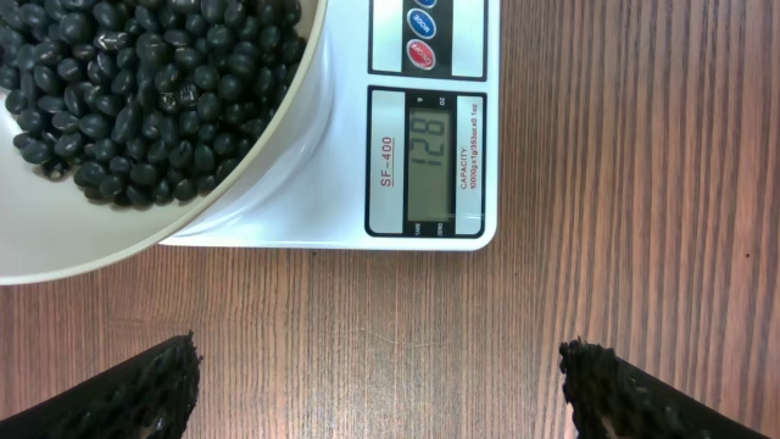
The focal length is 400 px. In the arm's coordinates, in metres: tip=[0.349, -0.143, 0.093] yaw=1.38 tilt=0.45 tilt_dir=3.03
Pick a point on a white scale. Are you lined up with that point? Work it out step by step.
White scale: at (388, 188)
Where the gripper would land: (396, 286)
Offset right in the picture ≈ -0.004 m
Offset up in the picture ≈ 0.047 m
Picture right, in the arm's axes = (cos(yaw), sin(yaw)) = (cos(1.38), sin(1.38)) = (0.190, 0.982)
Picture up, in the arm's axes = (-sin(yaw), cos(yaw)) = (-0.982, 0.190)
Move = offset right × picture right + offset up × picture up = -0.004 × (0.190, 0.982) + 0.047 × (-0.982, 0.190) = (-0.047, 0.005) m
New position = tip + move = (0.349, -0.143) + (-0.047, 0.005) = (0.302, -0.138) m
Distance to move = √((-0.047)² + 0.005²) = 0.047 m
Lined up (within 0.02 m)? 0.047 ≥ 0.02, so no
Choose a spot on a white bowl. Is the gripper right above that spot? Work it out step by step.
White bowl: at (66, 235)
Where the gripper would land: (396, 286)
Offset right in the picture ≈ -0.109 m
Offset up in the picture ≈ 0.027 m
Picture right, in the arm's axes = (cos(yaw), sin(yaw)) = (cos(1.38), sin(1.38)) = (0.190, 0.982)
Picture up, in the arm's axes = (-sin(yaw), cos(yaw)) = (-0.982, 0.190)
Move = offset right × picture right + offset up × picture up = -0.109 × (0.190, 0.982) + 0.027 × (-0.982, 0.190) = (-0.047, -0.102) m
New position = tip + move = (0.349, -0.143) + (-0.047, -0.102) = (0.302, -0.245) m
Distance to move = √((-0.047)² + (-0.102)²) = 0.112 m
Lined up (within 0.02 m)? 0.112 ≥ 0.02, so no
